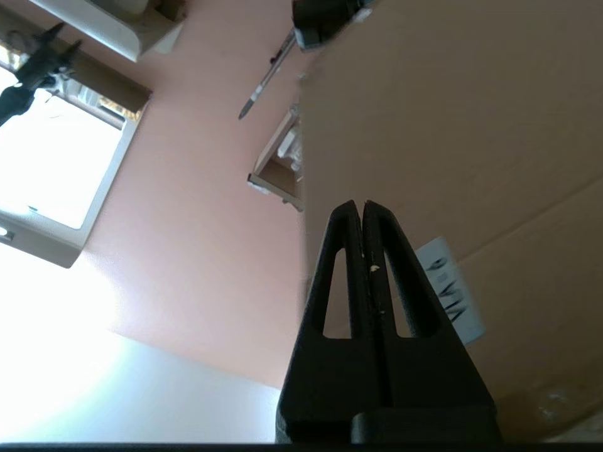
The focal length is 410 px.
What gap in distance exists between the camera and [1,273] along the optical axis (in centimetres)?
202.5

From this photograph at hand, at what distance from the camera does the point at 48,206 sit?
1.871 m

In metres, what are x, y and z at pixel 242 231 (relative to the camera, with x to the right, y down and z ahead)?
(-0.259, 0.024, 1.823)

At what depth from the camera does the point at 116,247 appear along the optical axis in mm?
1922

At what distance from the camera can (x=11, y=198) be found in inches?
73.38

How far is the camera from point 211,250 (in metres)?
1.901

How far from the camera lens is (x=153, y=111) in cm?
152.1

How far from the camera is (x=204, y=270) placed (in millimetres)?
1972

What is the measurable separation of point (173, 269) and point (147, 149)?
61.9cm

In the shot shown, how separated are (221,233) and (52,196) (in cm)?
74.8

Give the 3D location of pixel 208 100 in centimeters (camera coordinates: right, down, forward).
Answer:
(-33.1, -44.9, 147.6)

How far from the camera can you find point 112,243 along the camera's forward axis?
190.8 cm

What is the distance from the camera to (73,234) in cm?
194.5

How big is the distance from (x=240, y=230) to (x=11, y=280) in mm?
1188

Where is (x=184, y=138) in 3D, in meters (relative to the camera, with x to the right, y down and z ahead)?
(-0.444, -0.335, 1.583)
